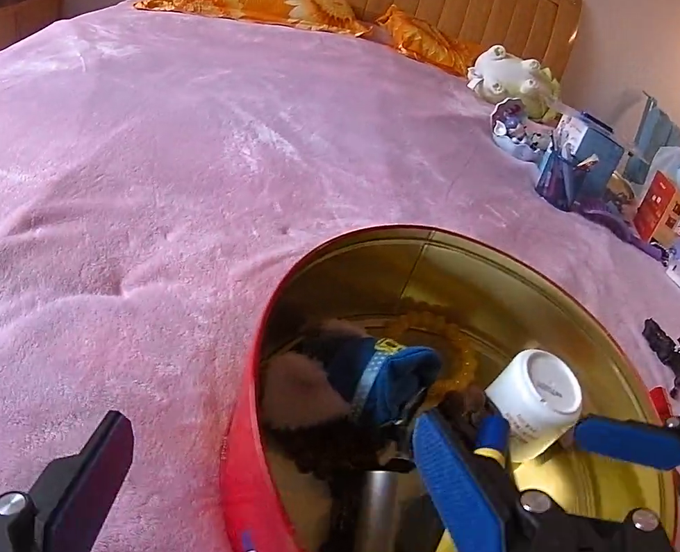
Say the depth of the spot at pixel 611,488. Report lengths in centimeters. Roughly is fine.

23 centimeters

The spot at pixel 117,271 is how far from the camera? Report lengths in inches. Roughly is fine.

11 inches

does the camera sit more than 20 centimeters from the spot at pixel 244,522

no

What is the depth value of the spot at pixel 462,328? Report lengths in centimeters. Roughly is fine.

33 centimeters

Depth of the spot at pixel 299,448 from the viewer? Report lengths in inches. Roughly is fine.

8 inches

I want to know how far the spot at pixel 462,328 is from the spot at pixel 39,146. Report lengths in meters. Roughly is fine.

0.47 meters

